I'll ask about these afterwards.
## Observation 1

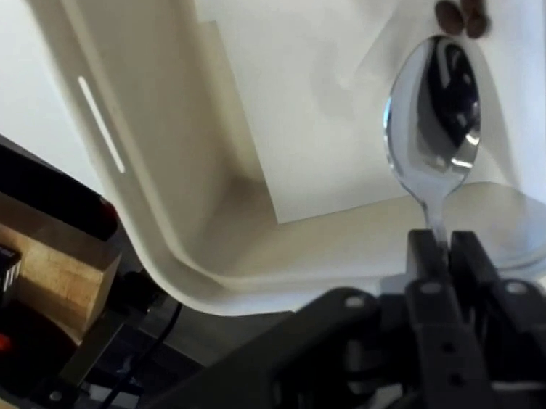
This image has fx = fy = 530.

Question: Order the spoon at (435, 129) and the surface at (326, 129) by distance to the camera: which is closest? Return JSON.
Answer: {"estimate": "spoon at (435, 129)"}

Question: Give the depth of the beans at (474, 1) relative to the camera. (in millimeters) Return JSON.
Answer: {"estimate_mm": 171}

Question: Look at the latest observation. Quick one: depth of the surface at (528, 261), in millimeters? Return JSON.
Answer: {"estimate_mm": 177}

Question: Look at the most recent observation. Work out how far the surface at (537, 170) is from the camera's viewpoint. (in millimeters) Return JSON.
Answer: {"estimate_mm": 183}

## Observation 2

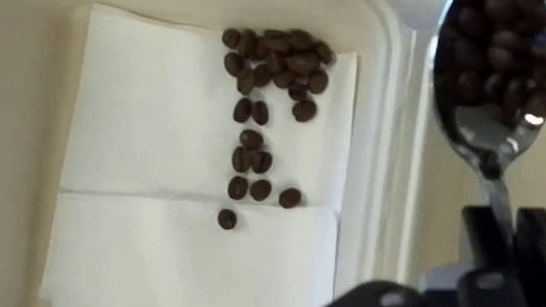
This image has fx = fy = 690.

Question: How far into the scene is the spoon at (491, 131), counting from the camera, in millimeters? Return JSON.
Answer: {"estimate_mm": 167}

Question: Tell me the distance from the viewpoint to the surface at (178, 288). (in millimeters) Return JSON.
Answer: {"estimate_mm": 297}

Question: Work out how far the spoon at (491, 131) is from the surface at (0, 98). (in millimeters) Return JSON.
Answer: {"estimate_mm": 201}

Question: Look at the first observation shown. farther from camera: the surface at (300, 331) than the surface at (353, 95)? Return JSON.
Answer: {"estimate": false}

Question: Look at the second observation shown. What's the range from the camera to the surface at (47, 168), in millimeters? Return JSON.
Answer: {"estimate_mm": 296}

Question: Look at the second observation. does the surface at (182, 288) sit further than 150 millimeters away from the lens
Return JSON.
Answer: {"estimate": true}

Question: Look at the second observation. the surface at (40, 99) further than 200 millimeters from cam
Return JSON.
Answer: {"estimate": true}

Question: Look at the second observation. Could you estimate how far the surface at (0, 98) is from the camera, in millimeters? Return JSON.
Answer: {"estimate_mm": 289}

